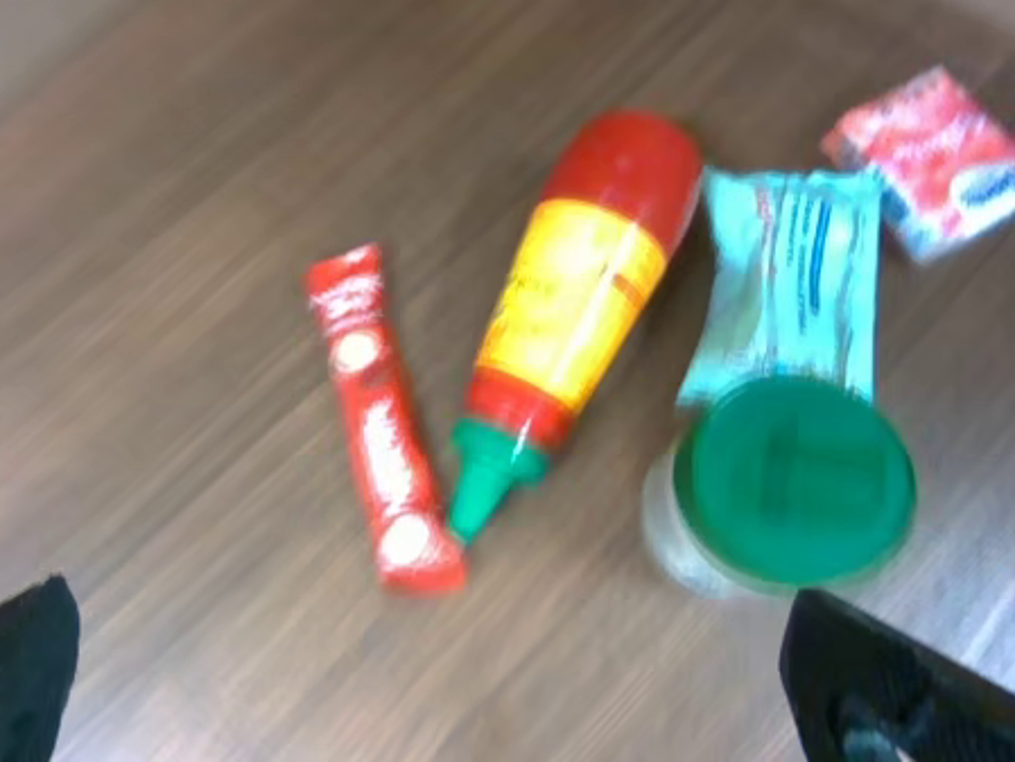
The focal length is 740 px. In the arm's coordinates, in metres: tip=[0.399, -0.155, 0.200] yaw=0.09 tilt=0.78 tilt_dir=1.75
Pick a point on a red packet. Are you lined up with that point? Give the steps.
Red packet: pixel (419, 550)
Where the gripper would land if it went straight down: (474, 620)
Error right in the image ≈ -0.022 m
Error up in the image ≈ 0.026 m
Image right, in the arm's axes = (cos(yaw), sin(yaw)) = (cos(0.09), sin(0.09)) = (0.996, 0.090)
Image up, in the arm's axes = (-sin(yaw), cos(yaw)) = (-0.090, 0.996)
Move = error right × image right + error up × image up = -0.022 × (0.996, 0.090) + 0.026 × (-0.090, 0.996) = (-0.024, 0.024) m
Target = tip + move = (0.399, -0.155) + (-0.024, 0.024) = (0.375, -0.131) m
Distance to move = √((-0.024)² + 0.024²) = 0.034 m
Lined up (within 0.02 m)? 0.034 ≥ 0.02, so no
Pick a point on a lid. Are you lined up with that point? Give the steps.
Lid: pixel (794, 500)
Where the gripper would land if it went straight down: (474, 620)
Error right in the image ≈ 0.090 m
Error up in the image ≈ 0.031 m
Image right, in the arm's axes = (cos(yaw), sin(yaw)) = (cos(0.09), sin(0.09)) = (0.996, 0.090)
Image up, in the arm's axes = (-sin(yaw), cos(yaw)) = (-0.090, 0.996)
Move = error right × image right + error up × image up = 0.090 × (0.996, 0.090) + 0.031 × (-0.090, 0.996) = (0.087, 0.039) m
Target = tip + move = (0.399, -0.155) + (0.087, 0.039) = (0.486, -0.116) m
Distance to move = √(0.087² + 0.039²) = 0.095 m
Lined up (within 0.02 m)? 0.095 ≥ 0.02, so no
